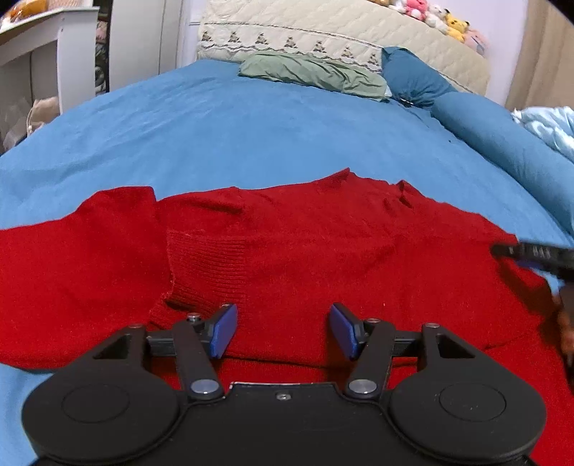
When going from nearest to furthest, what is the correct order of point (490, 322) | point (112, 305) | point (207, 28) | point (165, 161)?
1. point (112, 305)
2. point (490, 322)
3. point (165, 161)
4. point (207, 28)

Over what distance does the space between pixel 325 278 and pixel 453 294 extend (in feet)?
0.36

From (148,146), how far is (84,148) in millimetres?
96

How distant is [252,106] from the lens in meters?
0.50

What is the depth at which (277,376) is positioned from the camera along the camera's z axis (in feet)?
0.40

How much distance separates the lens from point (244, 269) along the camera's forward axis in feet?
0.49

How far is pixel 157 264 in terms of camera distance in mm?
155

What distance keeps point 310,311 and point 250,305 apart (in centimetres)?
3.3

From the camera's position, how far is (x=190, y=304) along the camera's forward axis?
0.443 ft

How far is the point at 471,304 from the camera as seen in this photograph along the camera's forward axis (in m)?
0.17

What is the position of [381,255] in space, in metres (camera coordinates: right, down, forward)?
(0.069, 0.004, 0.180)

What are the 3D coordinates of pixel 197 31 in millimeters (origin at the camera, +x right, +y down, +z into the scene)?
(-506, -1277, 1096)

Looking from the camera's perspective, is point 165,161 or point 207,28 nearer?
point 165,161

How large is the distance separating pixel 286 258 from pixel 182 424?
0.12m

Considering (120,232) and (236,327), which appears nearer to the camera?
(236,327)

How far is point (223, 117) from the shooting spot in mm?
416

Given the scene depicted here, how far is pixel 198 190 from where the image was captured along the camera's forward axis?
0.23 metres

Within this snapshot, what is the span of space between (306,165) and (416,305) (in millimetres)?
218

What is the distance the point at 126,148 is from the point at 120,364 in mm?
317

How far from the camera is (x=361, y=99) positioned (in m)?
0.84

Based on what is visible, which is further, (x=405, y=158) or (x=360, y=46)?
(x=360, y=46)

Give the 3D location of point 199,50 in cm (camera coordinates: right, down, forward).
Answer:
(-46.1, -108.7, 109.3)

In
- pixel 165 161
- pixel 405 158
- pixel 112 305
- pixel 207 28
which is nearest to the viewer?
pixel 112 305
